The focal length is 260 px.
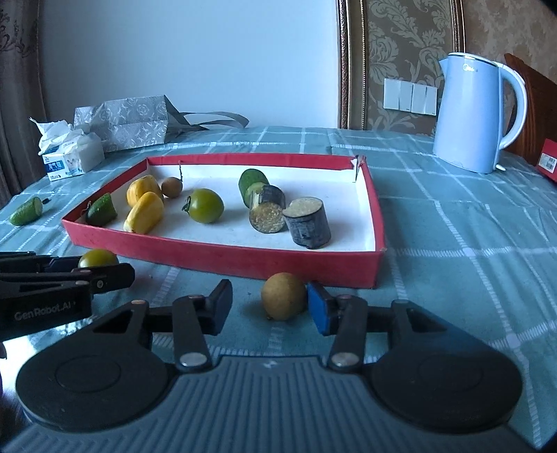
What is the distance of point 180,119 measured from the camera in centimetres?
59.7

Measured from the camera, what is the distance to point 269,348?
0.464 ft

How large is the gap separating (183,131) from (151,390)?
674 millimetres

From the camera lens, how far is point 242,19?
59.9 cm

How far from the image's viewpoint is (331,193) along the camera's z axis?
297mm

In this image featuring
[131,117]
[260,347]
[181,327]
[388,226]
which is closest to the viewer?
[181,327]

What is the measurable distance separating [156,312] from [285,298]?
8.4 cm

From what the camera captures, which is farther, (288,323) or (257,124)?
(257,124)

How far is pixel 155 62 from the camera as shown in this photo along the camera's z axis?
693 millimetres

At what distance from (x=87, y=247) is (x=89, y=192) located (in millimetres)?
178

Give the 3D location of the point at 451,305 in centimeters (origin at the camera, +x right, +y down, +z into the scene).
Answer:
(13.6, 6.3, 15.1)

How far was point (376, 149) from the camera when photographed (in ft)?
1.507

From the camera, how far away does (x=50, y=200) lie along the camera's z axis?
0.347 metres

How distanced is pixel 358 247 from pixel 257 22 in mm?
728

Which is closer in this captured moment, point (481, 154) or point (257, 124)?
point (481, 154)

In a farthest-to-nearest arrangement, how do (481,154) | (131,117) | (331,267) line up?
(131,117) > (481,154) > (331,267)

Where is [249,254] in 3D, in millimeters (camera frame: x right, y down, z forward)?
(-13, 22, 173)

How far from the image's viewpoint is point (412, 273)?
7.29 inches

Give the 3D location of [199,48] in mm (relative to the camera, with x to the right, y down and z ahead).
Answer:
(-216, -540, 662)

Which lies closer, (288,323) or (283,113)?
(288,323)

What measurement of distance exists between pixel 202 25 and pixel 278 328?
84.8 centimetres

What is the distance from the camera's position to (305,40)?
61.2cm

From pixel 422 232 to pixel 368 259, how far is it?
117mm
